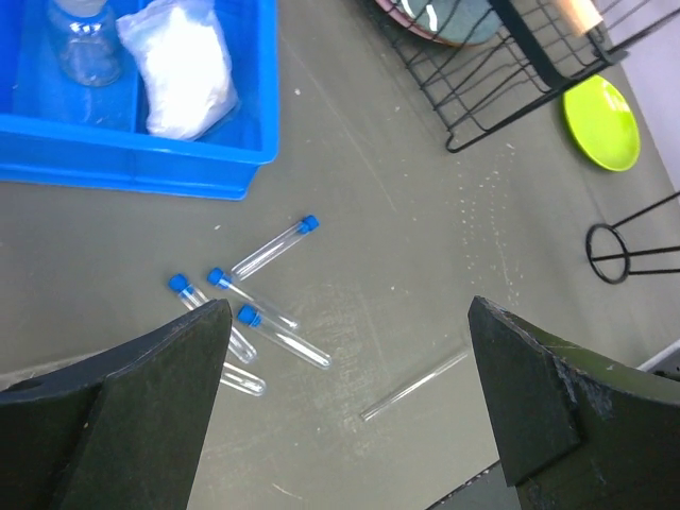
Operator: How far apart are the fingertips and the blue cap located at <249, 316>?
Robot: 0.195 meters
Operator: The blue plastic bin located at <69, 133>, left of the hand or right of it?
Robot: left
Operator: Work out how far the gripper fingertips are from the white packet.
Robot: 0.244 meters
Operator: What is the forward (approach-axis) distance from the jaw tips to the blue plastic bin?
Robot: 0.119 meters
